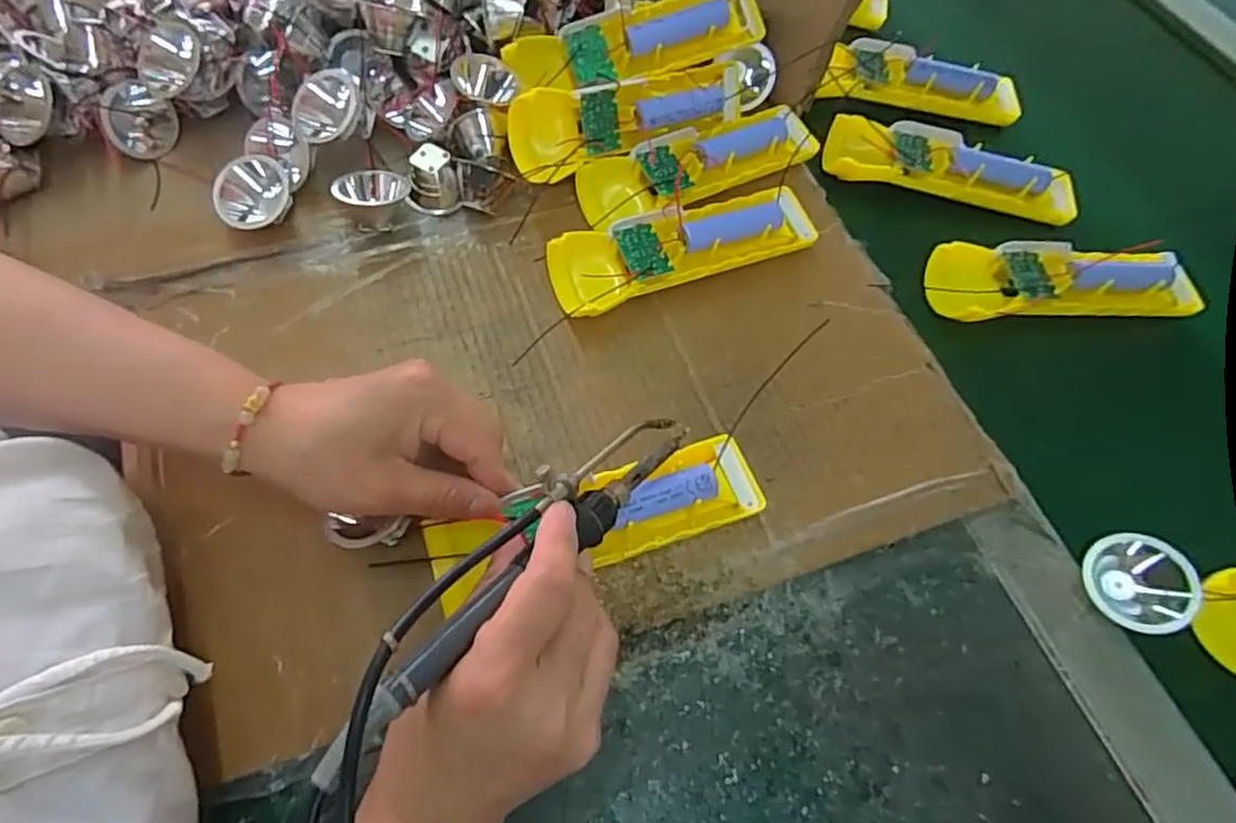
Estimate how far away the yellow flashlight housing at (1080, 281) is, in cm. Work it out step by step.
Edges: (922, 281), (1194, 283)
Real span across the line of sight ≈ 16.2 cm
Apparent span = √((1194 − 922)² + (283 − 281)²) = 272 px
Focal length ≈ 660 px
Distance = focal length × real span / apparent span = 660 × 16.2 / 272 = 39.3 cm
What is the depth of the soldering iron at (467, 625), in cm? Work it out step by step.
Edges: (311, 776), (680, 429)
Real span across the line of sight ≈ 20.0 cm
Apparent span = √((680 − 311)² + (776 − 429)²) = 507 px
Distance = focal length × real span / apparent span = 660 × 20.0 / 507 = 26.0 cm
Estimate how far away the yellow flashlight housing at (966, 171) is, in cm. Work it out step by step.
Edges: (824, 140), (1075, 193)
Real span across the line of sight ≈ 17.2 cm
Apparent span = √((1075 − 824)² + (193 − 140)²) = 257 px
Distance = focal length × real span / apparent span = 660 × 17.2 / 257 = 44.2 cm
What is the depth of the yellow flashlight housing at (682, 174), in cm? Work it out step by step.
Edges: (577, 200), (811, 133)
Real span across the line of sight ≈ 16.0 cm
Apparent span = √((811 − 577)² + (200 − 133)²) = 243 px
Distance = focal length × real span / apparent span = 660 × 16.0 / 243 = 43.5 cm
